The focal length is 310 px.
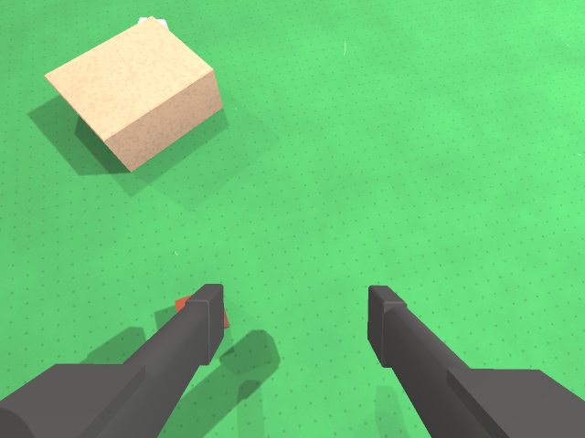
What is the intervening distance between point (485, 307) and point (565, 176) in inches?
5.58

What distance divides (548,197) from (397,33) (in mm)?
209

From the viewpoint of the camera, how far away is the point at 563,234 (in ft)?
0.785

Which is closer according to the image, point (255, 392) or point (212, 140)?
point (255, 392)

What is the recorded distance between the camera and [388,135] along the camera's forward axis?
266 millimetres

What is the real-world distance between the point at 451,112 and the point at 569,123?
0.353 ft

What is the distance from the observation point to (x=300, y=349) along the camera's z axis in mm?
202

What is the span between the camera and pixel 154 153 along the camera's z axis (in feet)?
0.813

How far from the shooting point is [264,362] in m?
0.199

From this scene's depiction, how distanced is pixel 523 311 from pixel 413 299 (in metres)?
0.078

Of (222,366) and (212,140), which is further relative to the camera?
(212,140)

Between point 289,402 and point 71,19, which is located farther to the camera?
point 71,19

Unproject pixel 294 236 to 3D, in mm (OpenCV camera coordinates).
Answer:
(2, 13, 230)

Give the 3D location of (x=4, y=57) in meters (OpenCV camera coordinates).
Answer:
(-0.263, -0.147, 0.281)

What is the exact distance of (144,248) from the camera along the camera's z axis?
8.76 inches

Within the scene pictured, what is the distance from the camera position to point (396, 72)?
0.960 ft

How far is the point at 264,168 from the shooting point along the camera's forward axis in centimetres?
25.0

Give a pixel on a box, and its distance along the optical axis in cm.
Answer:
(139, 90), 22.0 cm
